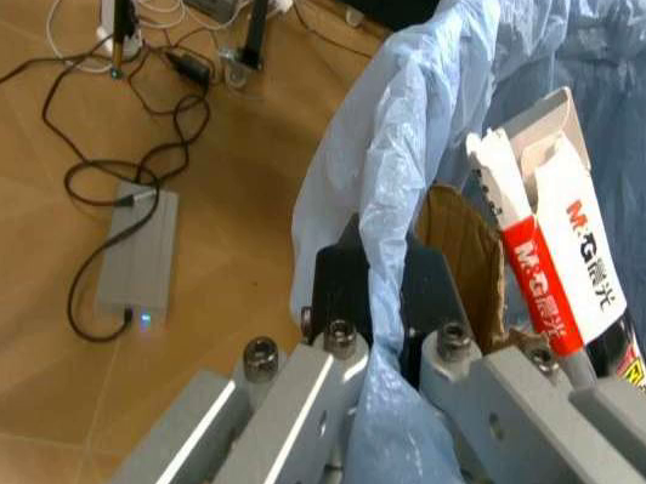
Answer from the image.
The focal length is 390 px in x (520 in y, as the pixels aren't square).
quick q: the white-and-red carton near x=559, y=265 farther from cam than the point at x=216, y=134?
no
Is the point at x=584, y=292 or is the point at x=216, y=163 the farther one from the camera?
the point at x=216, y=163
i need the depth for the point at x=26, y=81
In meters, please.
roughly 1.031 m
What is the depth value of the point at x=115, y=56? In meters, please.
roughly 1.117 m
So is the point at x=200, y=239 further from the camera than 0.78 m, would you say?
yes
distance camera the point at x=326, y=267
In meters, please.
roughly 0.111 m
